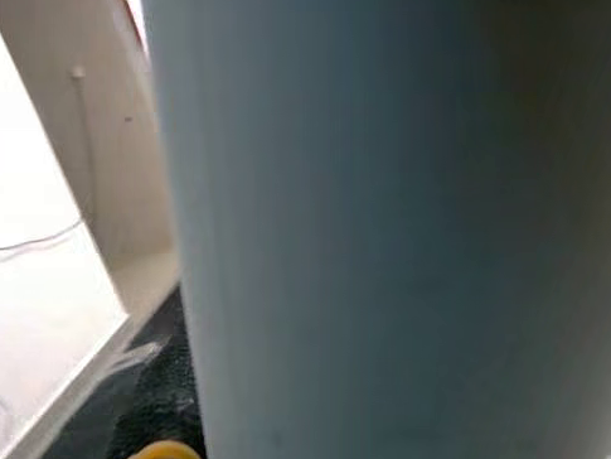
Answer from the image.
1. How far does the surface at (486, 342) lie from the point of view of this shot? A rough figure will do.
Around 5 cm.
2. Estimate how far from the lens the surface at (187, 111) is. A rough figure will do.
Around 5 cm.
3. The surface at (502, 164): more than 10 cm from the lens or not?
No
4. Please report the distance between the lens and the surface at (480, 54). A rough figure will do.
Somewhere near 4 cm.
5. Tell me how far into the scene the surface at (378, 426) sits, measured from the camera. A rough figure will do.
The depth is 6 cm.
